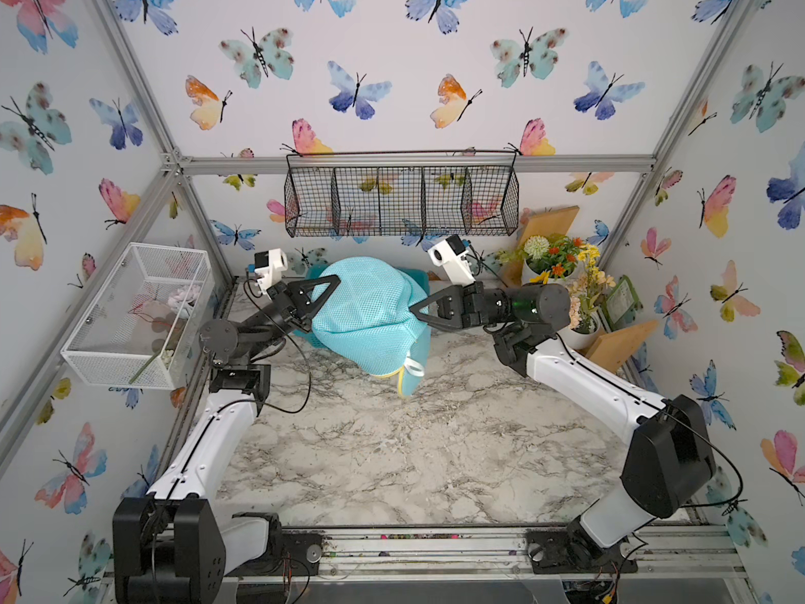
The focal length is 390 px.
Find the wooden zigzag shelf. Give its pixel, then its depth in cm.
(556, 223), 99.9 cm
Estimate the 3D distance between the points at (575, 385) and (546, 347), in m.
0.079
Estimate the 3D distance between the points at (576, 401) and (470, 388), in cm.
45.4
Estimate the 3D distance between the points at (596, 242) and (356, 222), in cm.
72.4
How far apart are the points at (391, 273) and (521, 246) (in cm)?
55.2
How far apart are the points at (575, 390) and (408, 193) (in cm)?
65.6
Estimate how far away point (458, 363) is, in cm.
104.2
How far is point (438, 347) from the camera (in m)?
1.072
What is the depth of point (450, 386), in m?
0.993
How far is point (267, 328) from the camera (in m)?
0.597
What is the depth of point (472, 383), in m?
1.001
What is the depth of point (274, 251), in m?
0.637
